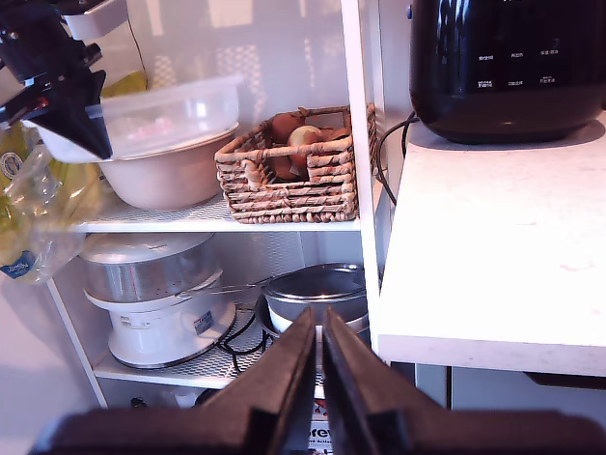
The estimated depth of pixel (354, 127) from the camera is 559mm.
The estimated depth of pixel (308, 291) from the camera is 797mm.
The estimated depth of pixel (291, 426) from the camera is 85mm.
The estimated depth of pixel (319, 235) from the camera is 956mm.
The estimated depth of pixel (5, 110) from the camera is 360mm.
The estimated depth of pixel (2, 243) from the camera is 692mm.
